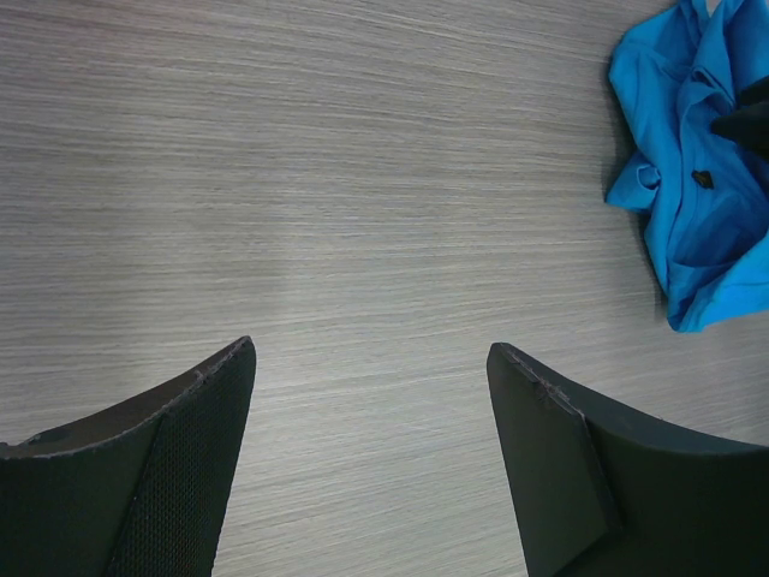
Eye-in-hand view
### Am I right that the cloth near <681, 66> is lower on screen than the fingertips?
No.

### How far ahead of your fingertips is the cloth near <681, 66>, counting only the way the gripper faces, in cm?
Approx. 34.3 centimeters.

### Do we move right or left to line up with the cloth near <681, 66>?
Right for the cloth near <681, 66>.

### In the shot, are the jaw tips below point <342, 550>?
No.

